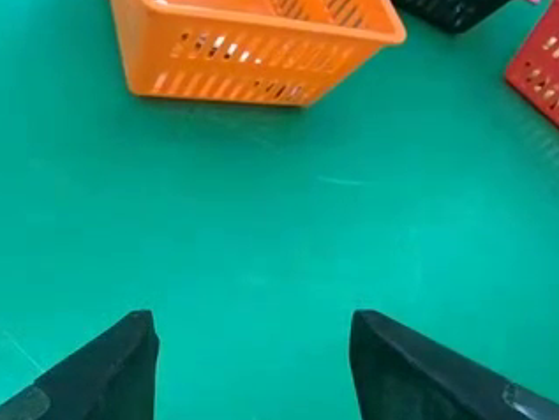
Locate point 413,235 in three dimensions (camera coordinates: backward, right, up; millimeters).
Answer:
(-272, 60, -12)

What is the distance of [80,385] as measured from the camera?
70 millimetres

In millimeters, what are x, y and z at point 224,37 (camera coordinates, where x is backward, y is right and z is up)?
(-215, -21, 64)

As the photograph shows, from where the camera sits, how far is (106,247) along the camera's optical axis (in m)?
0.196

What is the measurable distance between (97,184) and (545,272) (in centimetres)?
22.0

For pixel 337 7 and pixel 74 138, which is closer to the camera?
pixel 74 138

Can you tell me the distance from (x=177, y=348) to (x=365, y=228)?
0.109m

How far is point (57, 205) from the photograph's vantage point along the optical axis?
0.196 meters

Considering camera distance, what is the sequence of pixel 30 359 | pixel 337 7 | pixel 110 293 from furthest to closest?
pixel 337 7
pixel 110 293
pixel 30 359

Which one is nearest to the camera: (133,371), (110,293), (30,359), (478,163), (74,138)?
(133,371)

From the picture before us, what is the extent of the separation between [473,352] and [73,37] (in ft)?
0.711

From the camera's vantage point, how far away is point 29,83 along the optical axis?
8.60 inches

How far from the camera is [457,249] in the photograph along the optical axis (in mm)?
279

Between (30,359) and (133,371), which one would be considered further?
(30,359)

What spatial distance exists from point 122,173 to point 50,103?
41mm

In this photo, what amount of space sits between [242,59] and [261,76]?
17 millimetres

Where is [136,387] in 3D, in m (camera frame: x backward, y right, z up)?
(-0.083, -0.022, -0.027)

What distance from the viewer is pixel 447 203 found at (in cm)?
29.5

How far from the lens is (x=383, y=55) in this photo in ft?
1.112

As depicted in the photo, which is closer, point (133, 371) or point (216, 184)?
point (133, 371)

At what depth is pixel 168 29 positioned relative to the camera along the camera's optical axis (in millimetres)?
204

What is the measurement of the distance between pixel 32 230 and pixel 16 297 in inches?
1.01

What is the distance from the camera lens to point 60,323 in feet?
0.572
